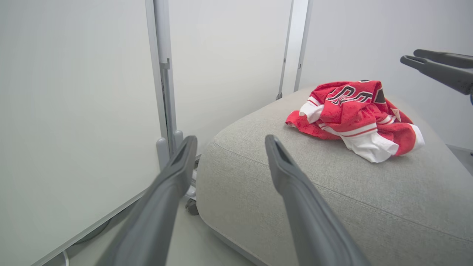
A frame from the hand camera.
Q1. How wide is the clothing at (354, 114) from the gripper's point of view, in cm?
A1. 13.8

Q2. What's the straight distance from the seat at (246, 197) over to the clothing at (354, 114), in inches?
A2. 10.0

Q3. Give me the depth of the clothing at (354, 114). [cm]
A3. 31.9

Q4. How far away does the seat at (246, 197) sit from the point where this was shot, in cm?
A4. 35.9

